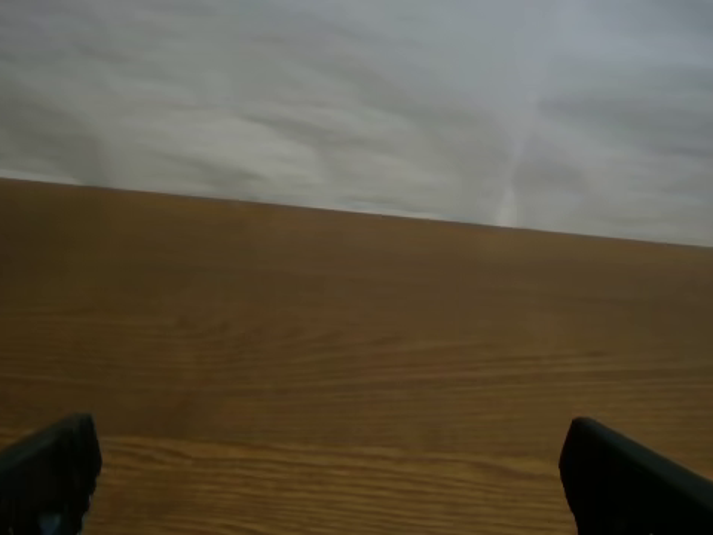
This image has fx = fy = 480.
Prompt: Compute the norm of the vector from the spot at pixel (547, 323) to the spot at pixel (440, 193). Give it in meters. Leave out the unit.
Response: 0.238

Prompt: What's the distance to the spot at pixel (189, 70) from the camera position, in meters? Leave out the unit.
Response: 0.533

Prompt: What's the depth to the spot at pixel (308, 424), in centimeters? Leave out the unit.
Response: 32.0

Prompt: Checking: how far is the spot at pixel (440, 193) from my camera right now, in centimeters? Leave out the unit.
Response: 64.3

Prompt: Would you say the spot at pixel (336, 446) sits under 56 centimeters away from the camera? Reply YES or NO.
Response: YES

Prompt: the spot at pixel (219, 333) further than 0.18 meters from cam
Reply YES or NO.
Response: YES

